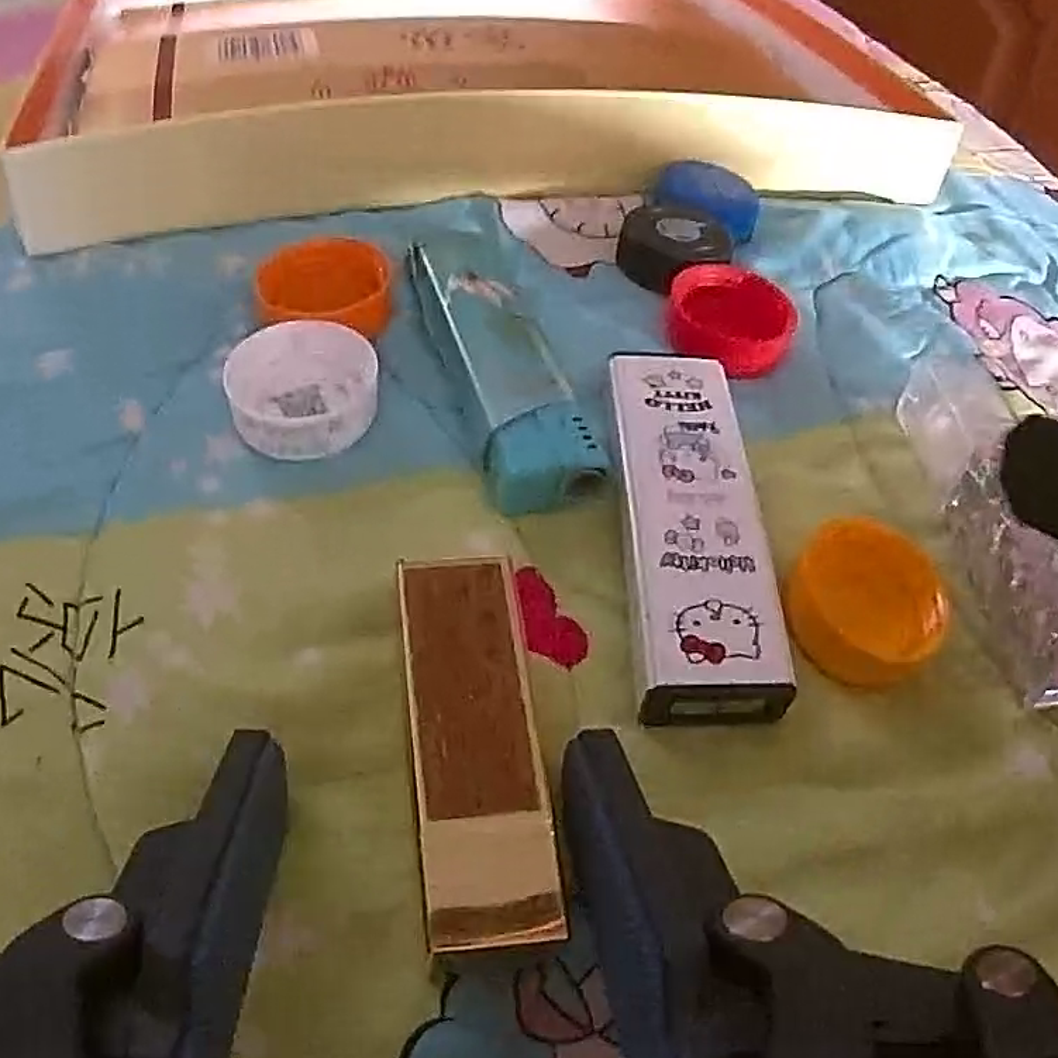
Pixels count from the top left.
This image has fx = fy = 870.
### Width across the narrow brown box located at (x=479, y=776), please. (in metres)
roughly 0.016 m

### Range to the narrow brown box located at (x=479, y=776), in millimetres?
roughly 108 mm

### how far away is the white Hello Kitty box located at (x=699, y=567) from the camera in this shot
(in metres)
roughly 0.139 m

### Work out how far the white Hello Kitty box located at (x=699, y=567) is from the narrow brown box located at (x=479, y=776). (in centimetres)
roughly 5.6 cm

